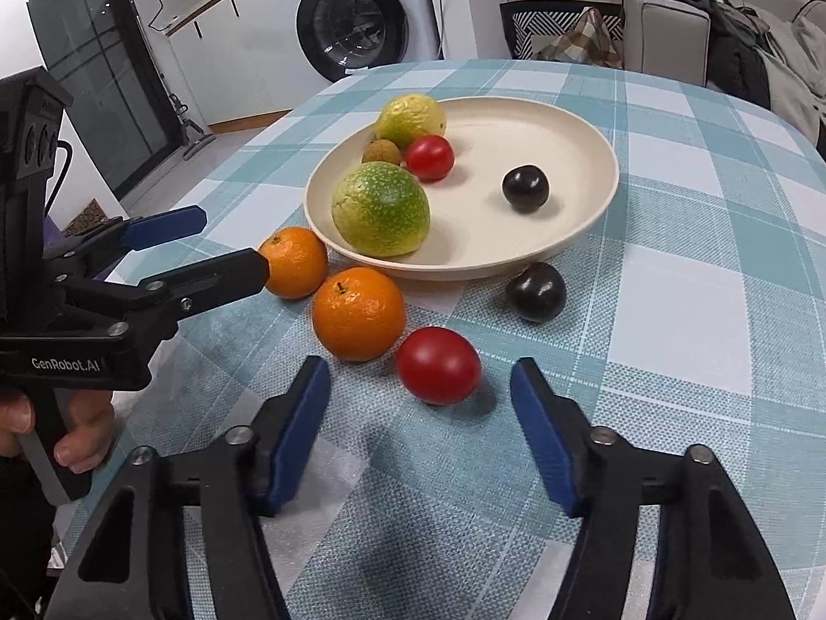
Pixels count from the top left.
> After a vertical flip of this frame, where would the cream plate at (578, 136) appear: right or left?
right
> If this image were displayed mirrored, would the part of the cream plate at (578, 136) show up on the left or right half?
left
